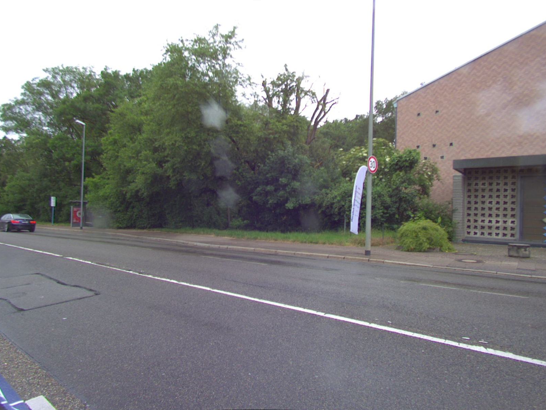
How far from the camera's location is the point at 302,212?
21.6 m

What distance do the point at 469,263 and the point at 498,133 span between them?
13.4 metres

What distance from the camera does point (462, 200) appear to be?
17.1 meters

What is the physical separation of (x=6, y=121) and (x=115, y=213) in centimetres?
2377

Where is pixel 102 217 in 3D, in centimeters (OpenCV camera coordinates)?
(-1702, 125, 3324)

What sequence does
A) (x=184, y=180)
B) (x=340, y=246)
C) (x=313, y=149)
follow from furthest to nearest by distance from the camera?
1. (x=313, y=149)
2. (x=184, y=180)
3. (x=340, y=246)

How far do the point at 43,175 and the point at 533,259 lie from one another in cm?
5595

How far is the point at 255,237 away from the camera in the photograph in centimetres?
1860

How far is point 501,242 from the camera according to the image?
15983 mm

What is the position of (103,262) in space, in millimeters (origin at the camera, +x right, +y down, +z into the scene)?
(-4844, 1605, 9563)

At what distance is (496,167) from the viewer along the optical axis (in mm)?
17141

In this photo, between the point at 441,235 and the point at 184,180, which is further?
the point at 184,180

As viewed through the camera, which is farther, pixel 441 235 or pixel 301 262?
pixel 441 235

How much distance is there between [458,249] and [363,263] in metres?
4.81

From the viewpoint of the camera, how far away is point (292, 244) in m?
16.1

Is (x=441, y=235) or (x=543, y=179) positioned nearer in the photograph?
(x=441, y=235)

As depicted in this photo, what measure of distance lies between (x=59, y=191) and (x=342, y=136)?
149 feet

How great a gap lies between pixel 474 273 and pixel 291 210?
490 inches

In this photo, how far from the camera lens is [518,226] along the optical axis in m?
16.6

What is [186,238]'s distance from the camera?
2135 cm

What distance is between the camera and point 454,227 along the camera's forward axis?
17011 mm

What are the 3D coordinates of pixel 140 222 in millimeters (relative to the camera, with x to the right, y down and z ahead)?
(-12070, 1588, 30540)

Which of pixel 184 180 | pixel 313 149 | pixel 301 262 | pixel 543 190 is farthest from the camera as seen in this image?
pixel 313 149
